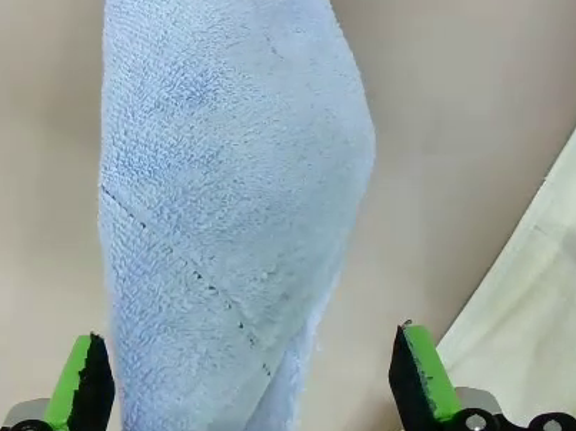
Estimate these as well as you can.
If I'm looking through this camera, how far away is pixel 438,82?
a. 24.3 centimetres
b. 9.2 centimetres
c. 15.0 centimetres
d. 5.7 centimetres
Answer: a
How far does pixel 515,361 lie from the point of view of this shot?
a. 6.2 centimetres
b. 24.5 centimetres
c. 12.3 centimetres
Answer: b
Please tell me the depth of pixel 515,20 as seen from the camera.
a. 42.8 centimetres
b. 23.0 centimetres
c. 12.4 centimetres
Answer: b
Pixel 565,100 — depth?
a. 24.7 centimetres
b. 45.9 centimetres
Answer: a
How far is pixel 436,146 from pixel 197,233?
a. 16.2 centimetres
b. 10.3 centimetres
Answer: a
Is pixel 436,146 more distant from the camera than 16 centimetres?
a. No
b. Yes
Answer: b
